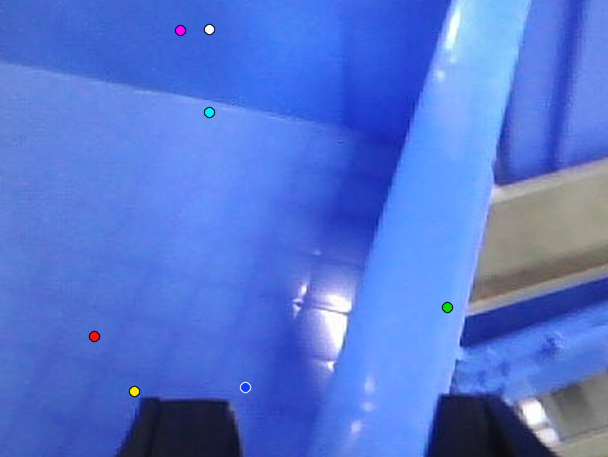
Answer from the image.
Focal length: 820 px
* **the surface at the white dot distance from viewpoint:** 336 millimeters
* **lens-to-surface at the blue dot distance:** 295 millimeters
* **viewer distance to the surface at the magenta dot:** 342 millimeters
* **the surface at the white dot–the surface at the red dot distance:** 131 millimeters
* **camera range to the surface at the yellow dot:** 299 millimeters
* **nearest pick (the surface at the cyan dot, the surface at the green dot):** the surface at the green dot
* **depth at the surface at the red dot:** 314 millimeters
